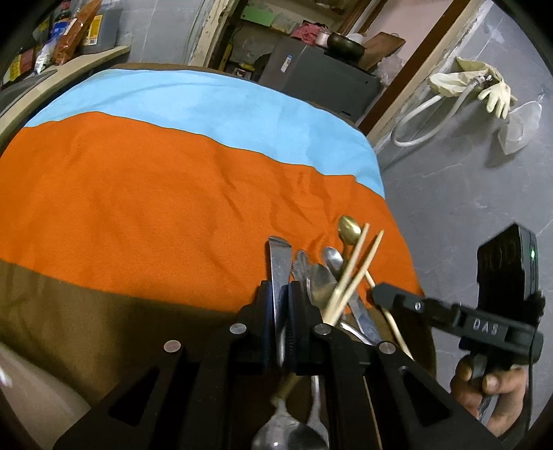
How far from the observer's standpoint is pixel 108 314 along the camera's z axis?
2.97 inches

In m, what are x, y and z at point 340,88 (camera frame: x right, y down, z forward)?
(0.318, -0.730, 0.856)

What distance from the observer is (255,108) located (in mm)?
229

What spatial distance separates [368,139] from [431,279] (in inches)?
23.56

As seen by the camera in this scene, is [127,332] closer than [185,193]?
Yes

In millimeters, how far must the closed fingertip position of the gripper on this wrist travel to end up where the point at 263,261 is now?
20

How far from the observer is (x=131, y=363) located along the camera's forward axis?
0.068 meters

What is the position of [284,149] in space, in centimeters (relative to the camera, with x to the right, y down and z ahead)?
(0.7, -9.2, 22.0)

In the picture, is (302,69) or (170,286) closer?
(170,286)

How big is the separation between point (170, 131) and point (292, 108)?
0.176 metres

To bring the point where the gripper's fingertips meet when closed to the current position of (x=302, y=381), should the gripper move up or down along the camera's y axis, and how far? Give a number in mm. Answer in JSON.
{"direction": "down", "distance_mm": 48}

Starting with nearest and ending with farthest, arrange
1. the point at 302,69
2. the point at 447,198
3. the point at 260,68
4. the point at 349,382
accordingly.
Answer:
the point at 349,382 < the point at 447,198 < the point at 302,69 < the point at 260,68

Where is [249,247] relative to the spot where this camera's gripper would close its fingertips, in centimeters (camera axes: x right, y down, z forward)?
(-1.8, -2.6, 0.6)

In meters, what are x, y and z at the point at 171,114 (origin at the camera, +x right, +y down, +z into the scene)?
(-0.107, -0.119, 0.169)

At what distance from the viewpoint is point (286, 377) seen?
0.311 ft

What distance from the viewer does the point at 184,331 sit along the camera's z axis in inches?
3.53

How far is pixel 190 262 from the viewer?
11.3 cm

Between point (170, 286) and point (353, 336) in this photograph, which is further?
point (353, 336)

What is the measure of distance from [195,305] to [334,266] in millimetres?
106

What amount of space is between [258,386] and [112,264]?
10.1 centimetres

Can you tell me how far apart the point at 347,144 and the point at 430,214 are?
1.821 feet

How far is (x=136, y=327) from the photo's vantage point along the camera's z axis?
0.260 feet

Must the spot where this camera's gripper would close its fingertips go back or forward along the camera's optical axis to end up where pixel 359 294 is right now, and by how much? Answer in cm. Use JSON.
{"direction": "forward", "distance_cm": 2.6}

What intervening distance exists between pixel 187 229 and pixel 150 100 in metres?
0.164

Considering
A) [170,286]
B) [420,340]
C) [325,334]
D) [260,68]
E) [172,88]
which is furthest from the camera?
[260,68]

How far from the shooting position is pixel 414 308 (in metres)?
0.130

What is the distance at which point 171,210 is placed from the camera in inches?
4.91
